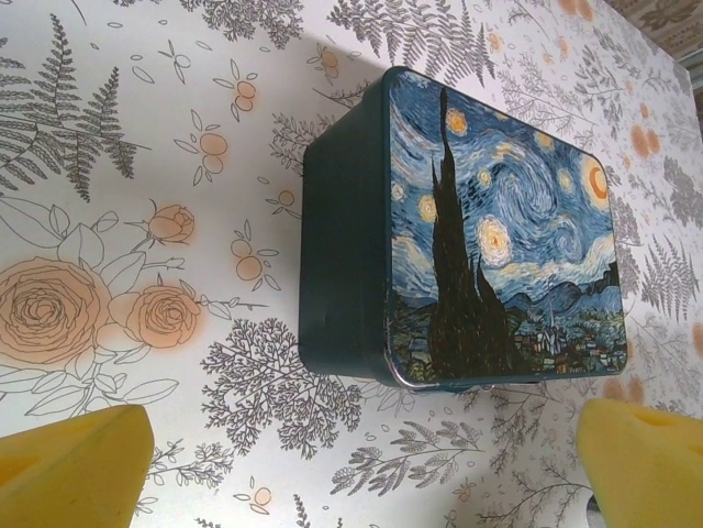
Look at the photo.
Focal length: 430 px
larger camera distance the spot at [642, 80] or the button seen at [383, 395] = no button visible
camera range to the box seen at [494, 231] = 7.5 inches
